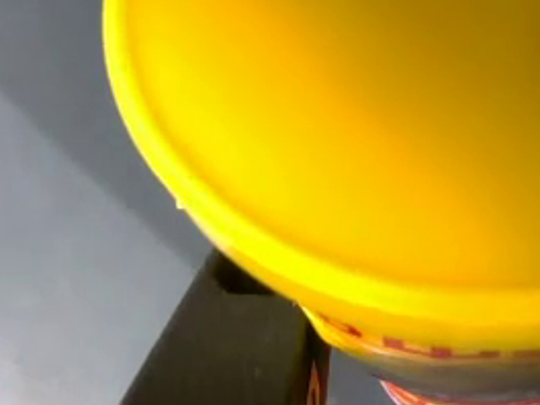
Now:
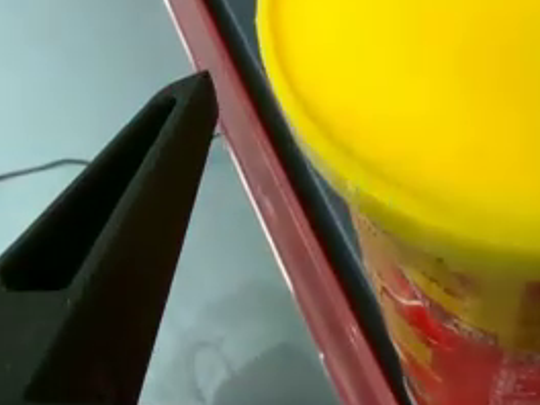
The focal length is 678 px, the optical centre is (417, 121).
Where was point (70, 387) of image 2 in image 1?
on the gripper
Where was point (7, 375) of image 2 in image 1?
on the gripper
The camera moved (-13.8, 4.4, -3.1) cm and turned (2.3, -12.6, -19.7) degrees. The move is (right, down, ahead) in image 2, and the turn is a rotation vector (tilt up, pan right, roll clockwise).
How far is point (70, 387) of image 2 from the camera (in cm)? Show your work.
Same point in image 1: it moves with the camera, so can't triangulate
Depth ≈ 7.2 cm
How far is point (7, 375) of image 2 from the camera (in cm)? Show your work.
Same point in image 1: it moves with the camera, so can't triangulate
Depth ≈ 6.6 cm
